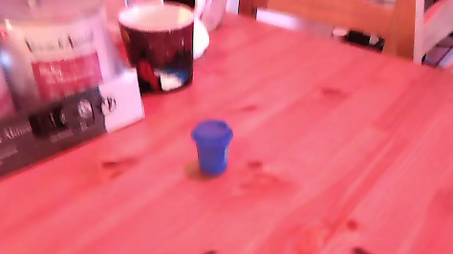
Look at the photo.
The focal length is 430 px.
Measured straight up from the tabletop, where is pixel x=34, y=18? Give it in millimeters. 117 mm
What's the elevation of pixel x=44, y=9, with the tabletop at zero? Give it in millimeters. 118 mm
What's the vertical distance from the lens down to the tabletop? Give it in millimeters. 237 mm
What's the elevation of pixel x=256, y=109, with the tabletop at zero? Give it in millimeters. 0 mm
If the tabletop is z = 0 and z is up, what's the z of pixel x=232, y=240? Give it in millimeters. 0 mm
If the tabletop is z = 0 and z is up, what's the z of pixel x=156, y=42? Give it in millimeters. 63 mm
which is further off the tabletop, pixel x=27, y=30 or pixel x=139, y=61 pixel x=27, y=30
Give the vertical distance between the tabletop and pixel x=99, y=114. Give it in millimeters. 25 mm
